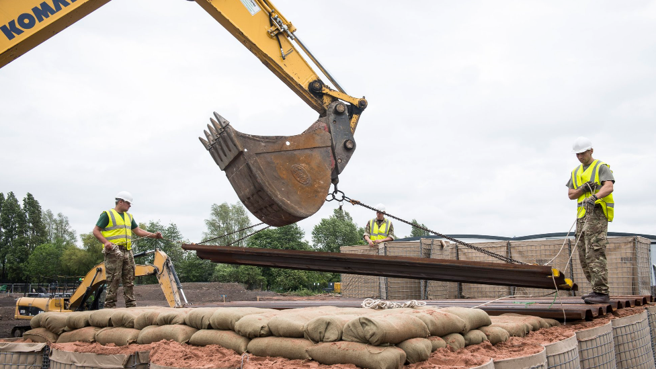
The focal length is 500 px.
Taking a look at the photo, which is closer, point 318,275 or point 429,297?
point 429,297

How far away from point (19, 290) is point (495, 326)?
5081cm

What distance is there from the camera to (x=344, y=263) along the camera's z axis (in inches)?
251

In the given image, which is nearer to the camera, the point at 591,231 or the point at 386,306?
the point at 386,306

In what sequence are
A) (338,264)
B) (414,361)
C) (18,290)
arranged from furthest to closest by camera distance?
(18,290), (338,264), (414,361)

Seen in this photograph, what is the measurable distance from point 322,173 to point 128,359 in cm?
298

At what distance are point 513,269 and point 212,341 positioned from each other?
3408 millimetres

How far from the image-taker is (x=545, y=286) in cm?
547

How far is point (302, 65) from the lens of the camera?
6688mm

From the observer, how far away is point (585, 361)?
14.2ft

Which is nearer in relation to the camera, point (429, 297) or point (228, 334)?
point (228, 334)

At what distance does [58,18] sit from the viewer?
562 cm

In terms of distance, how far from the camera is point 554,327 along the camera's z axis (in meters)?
4.65

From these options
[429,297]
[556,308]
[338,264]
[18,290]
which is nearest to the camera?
[556,308]

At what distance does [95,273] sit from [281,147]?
3678mm

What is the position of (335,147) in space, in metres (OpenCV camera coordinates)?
(0.10, -0.46, 6.25)

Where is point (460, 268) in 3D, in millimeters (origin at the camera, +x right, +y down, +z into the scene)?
(1546, 978, 5863)

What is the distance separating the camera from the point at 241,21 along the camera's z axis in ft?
21.2

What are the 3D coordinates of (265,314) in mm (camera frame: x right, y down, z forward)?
(-467, 964, 3744)

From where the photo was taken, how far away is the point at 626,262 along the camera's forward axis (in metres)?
8.13

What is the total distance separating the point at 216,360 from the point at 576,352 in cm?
276

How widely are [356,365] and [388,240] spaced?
23.6ft

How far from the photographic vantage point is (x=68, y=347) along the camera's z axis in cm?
438
